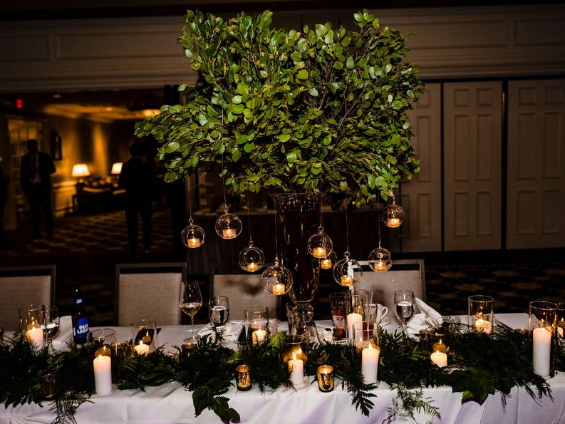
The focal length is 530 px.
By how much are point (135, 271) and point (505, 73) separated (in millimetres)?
5398

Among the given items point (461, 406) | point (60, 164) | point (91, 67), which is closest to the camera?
point (461, 406)

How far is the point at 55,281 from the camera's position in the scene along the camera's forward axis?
2.93 metres

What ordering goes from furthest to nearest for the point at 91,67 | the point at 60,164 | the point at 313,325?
the point at 60,164 > the point at 91,67 > the point at 313,325

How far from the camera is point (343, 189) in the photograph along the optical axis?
1922 millimetres

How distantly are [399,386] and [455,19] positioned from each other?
5.87 m

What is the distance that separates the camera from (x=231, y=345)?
6.95ft

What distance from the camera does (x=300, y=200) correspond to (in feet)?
6.38

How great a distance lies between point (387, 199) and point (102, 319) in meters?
3.39

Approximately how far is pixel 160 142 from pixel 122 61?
16.6 ft

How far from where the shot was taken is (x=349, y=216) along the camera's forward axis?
5.67 meters

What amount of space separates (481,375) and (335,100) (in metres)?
1.02

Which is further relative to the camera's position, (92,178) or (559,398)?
(92,178)

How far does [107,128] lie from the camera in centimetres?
1525

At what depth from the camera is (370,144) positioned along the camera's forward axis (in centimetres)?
180

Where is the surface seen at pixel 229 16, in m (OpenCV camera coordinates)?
(-0.64, -2.36, 6.52)

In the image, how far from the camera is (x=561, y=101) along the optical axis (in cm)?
661

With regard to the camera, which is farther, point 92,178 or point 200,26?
point 92,178

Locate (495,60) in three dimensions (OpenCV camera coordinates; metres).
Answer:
(2.60, -1.84, 6.46)

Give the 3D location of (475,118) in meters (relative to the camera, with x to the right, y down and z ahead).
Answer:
(2.43, -1.17, 6.67)

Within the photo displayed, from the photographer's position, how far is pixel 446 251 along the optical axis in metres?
6.86

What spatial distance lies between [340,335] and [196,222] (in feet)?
13.5
